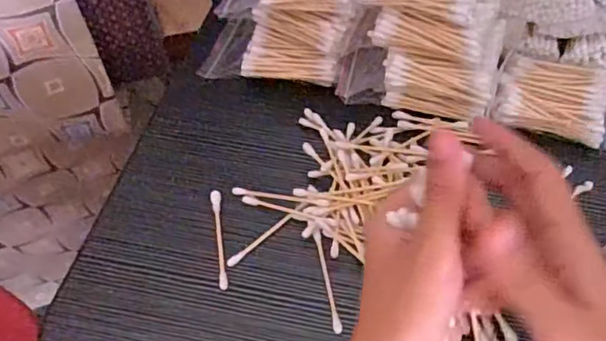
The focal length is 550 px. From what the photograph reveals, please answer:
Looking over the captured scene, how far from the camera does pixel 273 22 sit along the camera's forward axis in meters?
0.406

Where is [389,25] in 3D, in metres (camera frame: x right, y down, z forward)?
(0.057, -0.092, 0.353)

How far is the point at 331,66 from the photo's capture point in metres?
0.398

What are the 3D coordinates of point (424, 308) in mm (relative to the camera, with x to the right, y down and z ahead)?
(53, 58, 227)

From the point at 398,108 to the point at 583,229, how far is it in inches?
7.49

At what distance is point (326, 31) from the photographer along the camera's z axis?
38.3 cm

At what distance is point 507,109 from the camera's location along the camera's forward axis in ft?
1.211

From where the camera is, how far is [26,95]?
50.8cm

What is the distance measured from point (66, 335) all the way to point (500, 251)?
0.827 feet

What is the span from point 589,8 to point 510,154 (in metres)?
0.178

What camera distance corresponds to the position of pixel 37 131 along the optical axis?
0.556 metres

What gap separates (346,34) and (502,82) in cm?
11.3

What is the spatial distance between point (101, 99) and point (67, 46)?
0.058 meters

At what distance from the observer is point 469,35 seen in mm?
331

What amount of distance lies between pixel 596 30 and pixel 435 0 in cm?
14.3

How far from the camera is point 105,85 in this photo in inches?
20.75

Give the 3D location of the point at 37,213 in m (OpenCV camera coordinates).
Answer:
(-0.299, 0.051, 0.679)

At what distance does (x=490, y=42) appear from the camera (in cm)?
35.3
